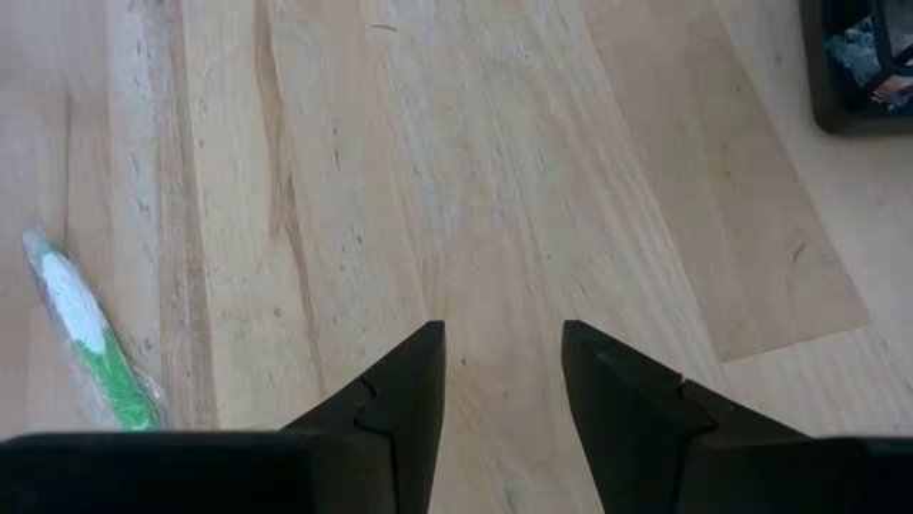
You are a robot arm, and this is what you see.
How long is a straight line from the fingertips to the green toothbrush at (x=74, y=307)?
~0.200 m

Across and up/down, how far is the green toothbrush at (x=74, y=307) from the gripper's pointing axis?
left by 0.179 m, then down by 0.034 m

